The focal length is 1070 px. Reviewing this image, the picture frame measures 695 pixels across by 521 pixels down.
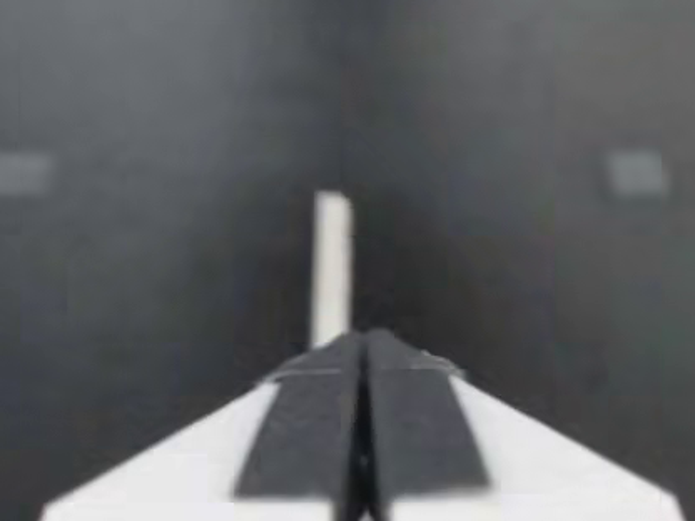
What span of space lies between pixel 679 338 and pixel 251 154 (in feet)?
0.52

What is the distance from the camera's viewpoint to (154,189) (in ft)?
1.22

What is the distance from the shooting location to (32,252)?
35.3cm

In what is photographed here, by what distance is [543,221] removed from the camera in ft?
1.18

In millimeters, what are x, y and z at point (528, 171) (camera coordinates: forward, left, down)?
(375, -64, -31)

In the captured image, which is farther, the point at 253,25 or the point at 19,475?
the point at 253,25

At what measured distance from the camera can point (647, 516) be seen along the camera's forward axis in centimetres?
6.7

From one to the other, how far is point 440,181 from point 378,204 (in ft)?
0.08

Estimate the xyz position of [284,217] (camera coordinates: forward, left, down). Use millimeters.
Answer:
(362, 21, -14)

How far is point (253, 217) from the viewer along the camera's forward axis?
1.188 ft

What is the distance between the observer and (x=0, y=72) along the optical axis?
408 millimetres

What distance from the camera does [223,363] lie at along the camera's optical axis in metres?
0.33

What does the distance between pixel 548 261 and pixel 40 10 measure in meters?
0.23

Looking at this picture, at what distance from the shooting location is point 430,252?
0.35m

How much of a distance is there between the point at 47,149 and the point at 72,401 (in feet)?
0.35

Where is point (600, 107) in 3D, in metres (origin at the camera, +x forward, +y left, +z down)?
(0.394, -0.093, -0.056)

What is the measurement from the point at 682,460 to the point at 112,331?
17.6 cm

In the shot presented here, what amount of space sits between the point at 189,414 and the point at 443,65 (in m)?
0.17

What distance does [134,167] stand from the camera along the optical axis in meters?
0.38

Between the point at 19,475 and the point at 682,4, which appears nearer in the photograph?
the point at 19,475
